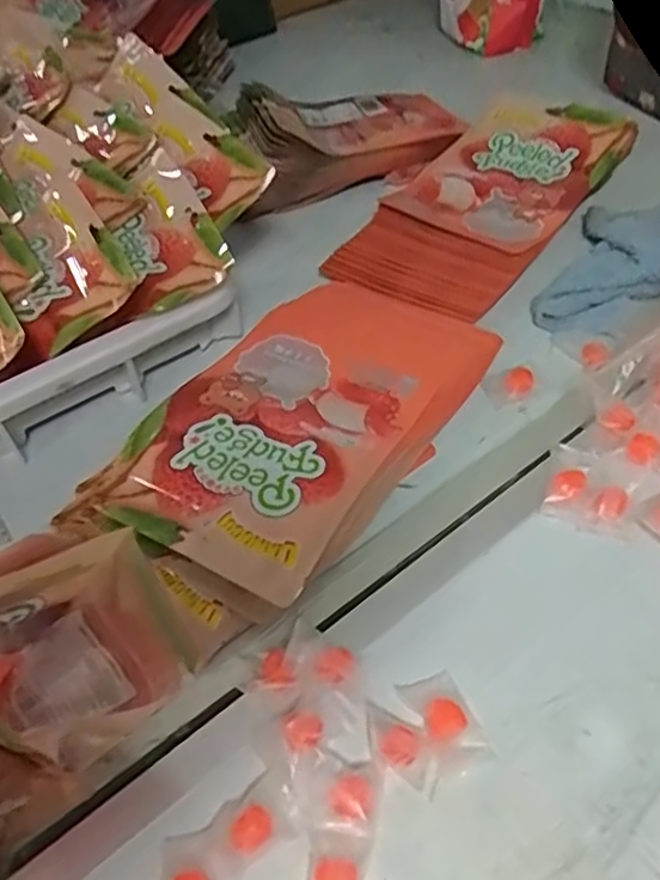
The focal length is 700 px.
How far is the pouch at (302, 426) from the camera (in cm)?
50.3
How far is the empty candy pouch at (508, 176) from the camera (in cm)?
68.4
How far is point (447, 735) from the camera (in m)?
0.369
